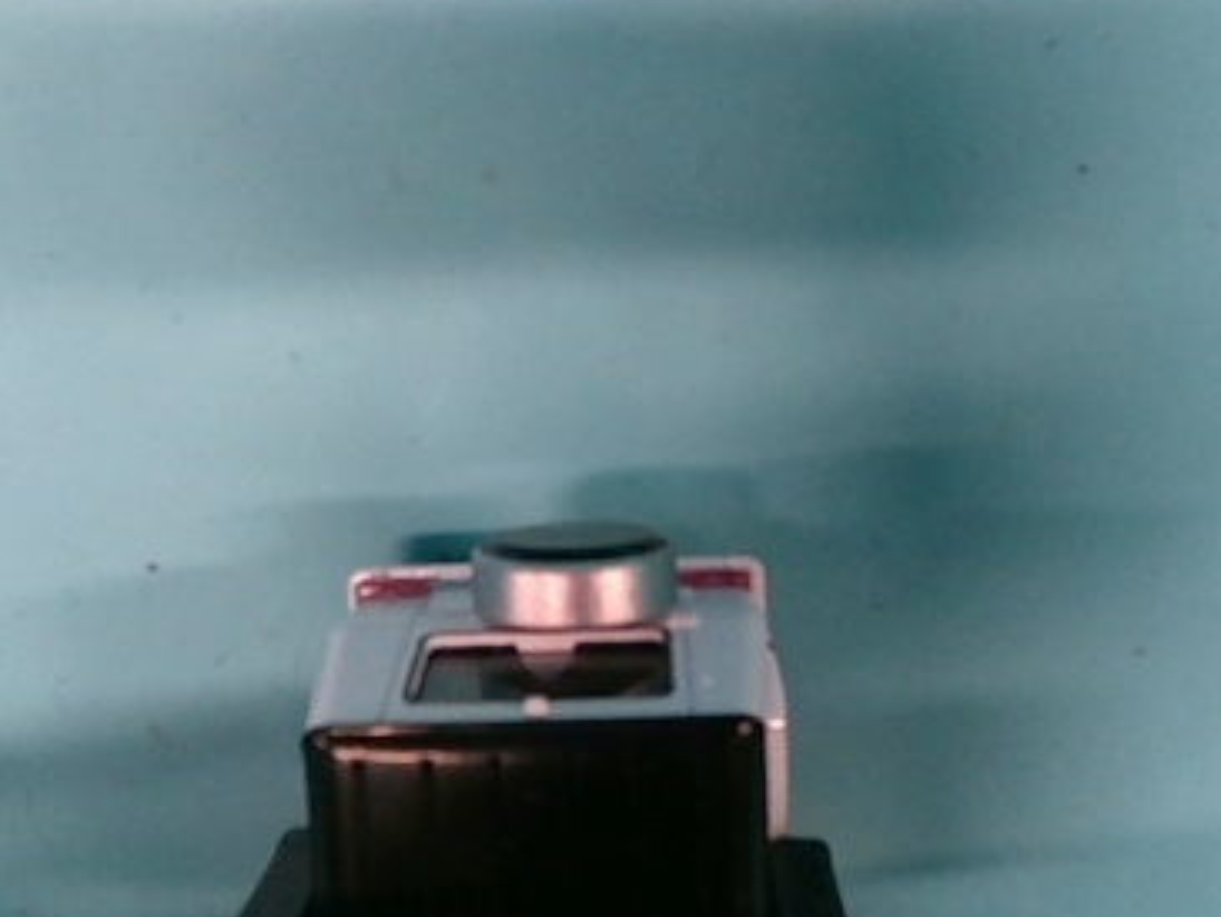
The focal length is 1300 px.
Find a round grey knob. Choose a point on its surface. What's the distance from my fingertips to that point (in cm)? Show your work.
Where the fingertips would meet: at (565, 908), depth: about 16.4 cm
Round grey knob: at (570, 573), depth: about 13.2 cm
Forward = object depth - fingertip depth = 13.2 - 16.4 = -3.2 cm
Right of the fingertips: about 0.3 cm
Down from the fingertips: about -4.6 cm
Distance = sqrt(forward^2 + right^2 + down^2) = sqrt((-3.2)^2 + 0.3^2 + (-4.6)^2) = 5.6 cm
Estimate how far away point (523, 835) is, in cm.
12.1
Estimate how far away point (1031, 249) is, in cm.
15.8
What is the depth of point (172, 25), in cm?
14.2
